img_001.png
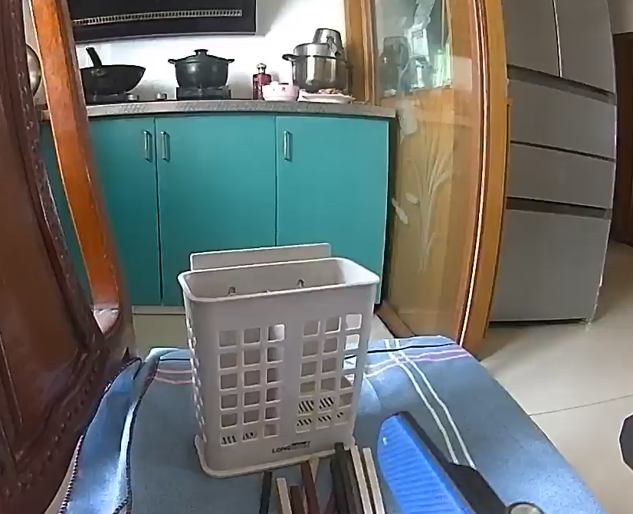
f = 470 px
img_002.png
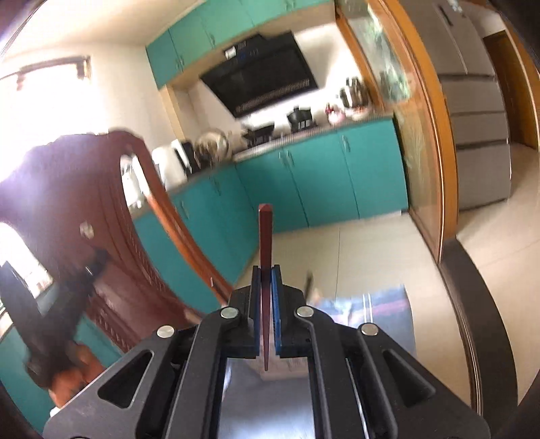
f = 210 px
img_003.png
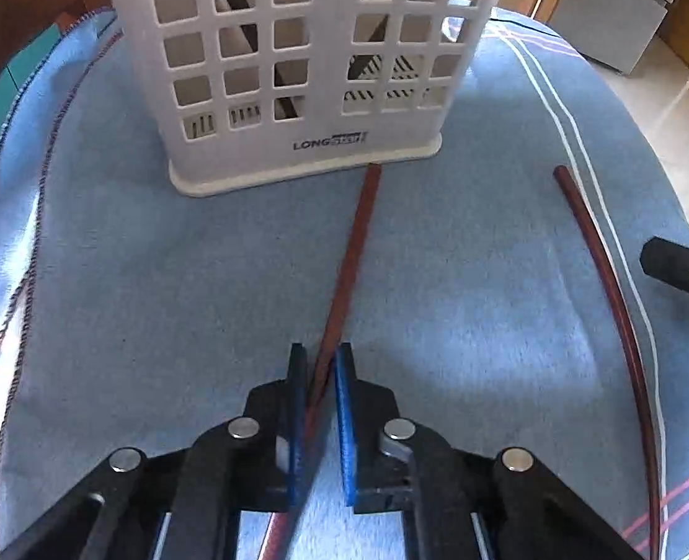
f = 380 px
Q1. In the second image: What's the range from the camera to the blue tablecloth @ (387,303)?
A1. around 377 millimeters

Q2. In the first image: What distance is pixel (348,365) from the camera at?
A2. around 377 millimeters

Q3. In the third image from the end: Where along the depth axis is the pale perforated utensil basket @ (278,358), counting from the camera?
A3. around 348 millimeters

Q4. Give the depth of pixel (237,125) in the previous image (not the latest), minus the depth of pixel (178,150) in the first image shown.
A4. 381 millimeters

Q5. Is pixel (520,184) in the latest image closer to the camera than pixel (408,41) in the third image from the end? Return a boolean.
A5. true

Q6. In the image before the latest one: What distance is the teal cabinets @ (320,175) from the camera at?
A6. around 1493 millimeters

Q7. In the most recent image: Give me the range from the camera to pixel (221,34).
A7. around 99 millimeters

